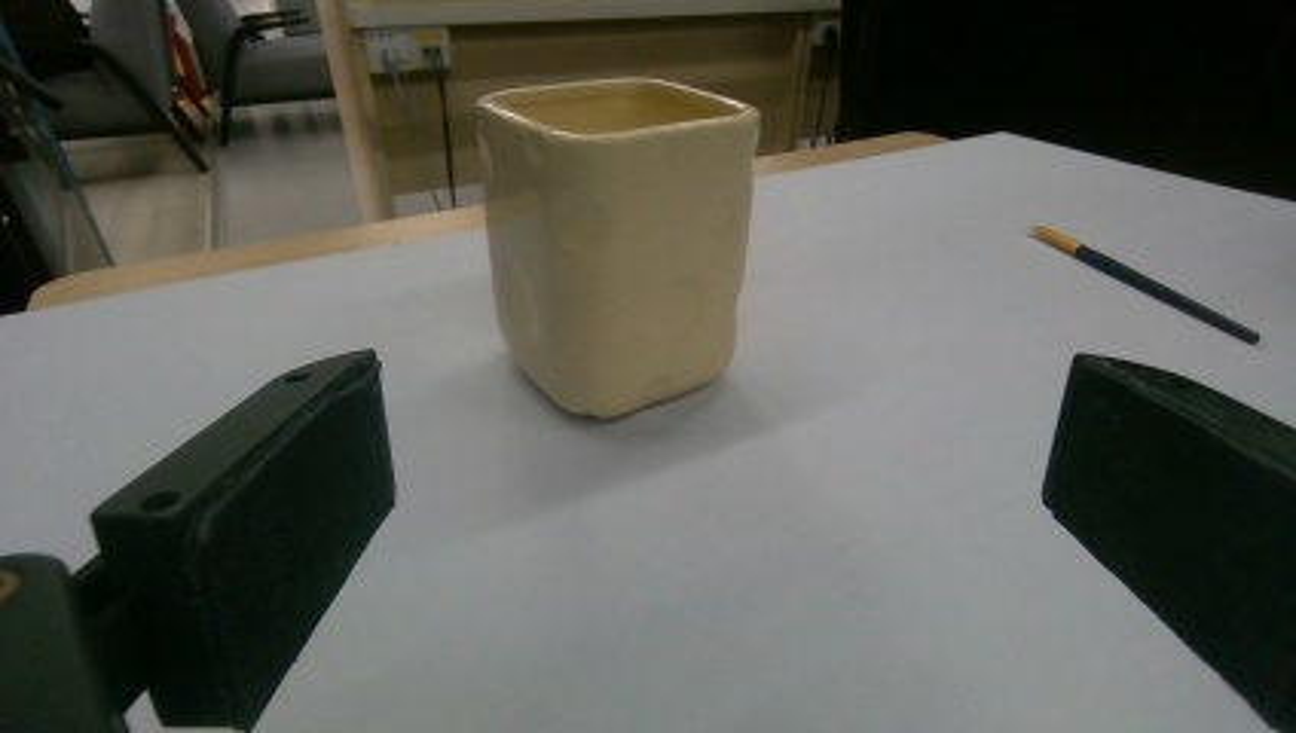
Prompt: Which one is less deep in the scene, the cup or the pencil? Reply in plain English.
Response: The cup sits closer.

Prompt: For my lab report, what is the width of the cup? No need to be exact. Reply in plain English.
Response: Something like 10 cm.

